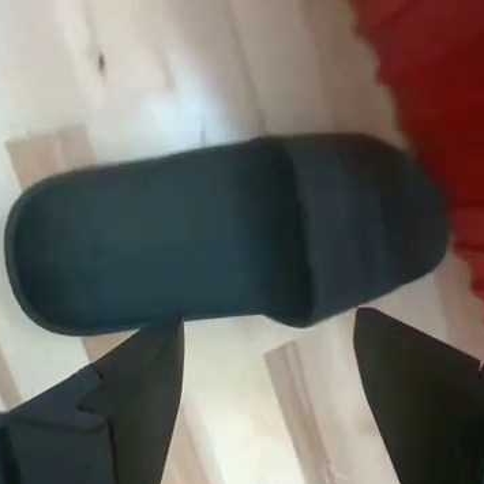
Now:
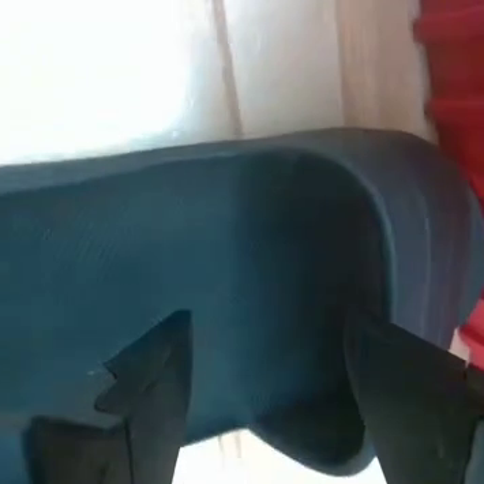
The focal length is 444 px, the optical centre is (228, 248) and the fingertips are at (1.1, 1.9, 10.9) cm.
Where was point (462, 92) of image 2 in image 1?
[417, 110]
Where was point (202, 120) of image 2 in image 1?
[233, 120]
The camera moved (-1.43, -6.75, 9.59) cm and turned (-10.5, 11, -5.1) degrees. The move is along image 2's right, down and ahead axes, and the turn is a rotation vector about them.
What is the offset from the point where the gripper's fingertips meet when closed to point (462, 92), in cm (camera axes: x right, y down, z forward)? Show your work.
In image 1: (417, 110)
Lens distortion: small
Without the rotation = (417, 110) rotated by (10.5, -11, 5.1) degrees = (347, 41)
Shift in x = 347 - 462 = -115 px
Pixels from centre = 347 - 228 = 119 px
Depth = (focal length * move right - pixels from centre * move ahead) / shift = (444 * (-1.43) - 119 * 9.59) / (-115) = (-634.92 - 1141.21) / (-115) = -1776.13 / (-115) = 15.4 cm
Right of the camera = (x - centre x) * depth / focal length = (462 - 228) * 15.4 / 444 = 8.1 cm
Down from the camera = (y - centre y) * depth / focal length = (92 - 248) * 15.4 / 444 = -5.4 cm
From the fingertips = (right, down, depth) - fingertips = (8.1, -5.4, 15.4) - (1.1, 1.9, 10.9) = (7.0, -7.3, 4.5) cm
Would closing now pinch that exact spot? no
